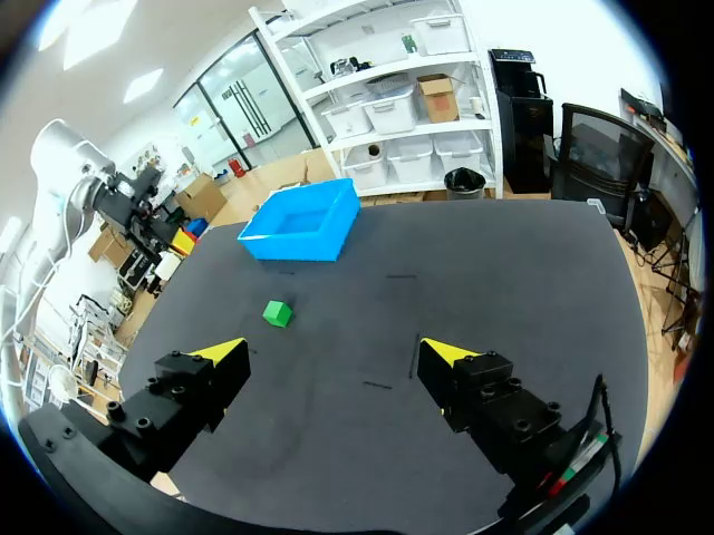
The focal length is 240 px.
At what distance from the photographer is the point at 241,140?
350.6 centimetres

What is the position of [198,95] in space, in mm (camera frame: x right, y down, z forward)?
(-2619, -2974, 2840)

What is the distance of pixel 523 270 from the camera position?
257mm

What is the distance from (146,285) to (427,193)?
404.5 centimetres

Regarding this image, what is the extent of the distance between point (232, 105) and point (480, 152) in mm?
3795

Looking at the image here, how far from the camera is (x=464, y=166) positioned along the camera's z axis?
1.24 m

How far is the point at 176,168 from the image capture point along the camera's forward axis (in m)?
3.84

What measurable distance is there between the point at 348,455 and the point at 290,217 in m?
0.53

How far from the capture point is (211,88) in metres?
2.75

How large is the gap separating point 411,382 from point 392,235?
252mm

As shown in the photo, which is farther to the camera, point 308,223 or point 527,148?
point 527,148

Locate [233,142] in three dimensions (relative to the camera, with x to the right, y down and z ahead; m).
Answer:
(-1.956, -2.106, 3.489)

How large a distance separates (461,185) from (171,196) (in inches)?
178.83

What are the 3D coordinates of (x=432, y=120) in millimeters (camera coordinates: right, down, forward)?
(506, -800, 1113)

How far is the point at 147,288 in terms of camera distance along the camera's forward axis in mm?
2665

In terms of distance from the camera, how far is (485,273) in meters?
0.28

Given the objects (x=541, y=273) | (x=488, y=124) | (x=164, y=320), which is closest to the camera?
(x=541, y=273)

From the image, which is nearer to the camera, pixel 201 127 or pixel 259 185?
pixel 259 185

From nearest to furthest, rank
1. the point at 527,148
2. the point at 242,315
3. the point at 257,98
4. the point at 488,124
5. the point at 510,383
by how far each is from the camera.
1. the point at 510,383
2. the point at 242,315
3. the point at 488,124
4. the point at 527,148
5. the point at 257,98

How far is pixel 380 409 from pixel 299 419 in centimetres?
10.5

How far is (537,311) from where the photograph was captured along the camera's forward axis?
213 millimetres

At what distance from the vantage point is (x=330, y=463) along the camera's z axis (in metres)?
0.19

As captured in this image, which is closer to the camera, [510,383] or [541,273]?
[510,383]
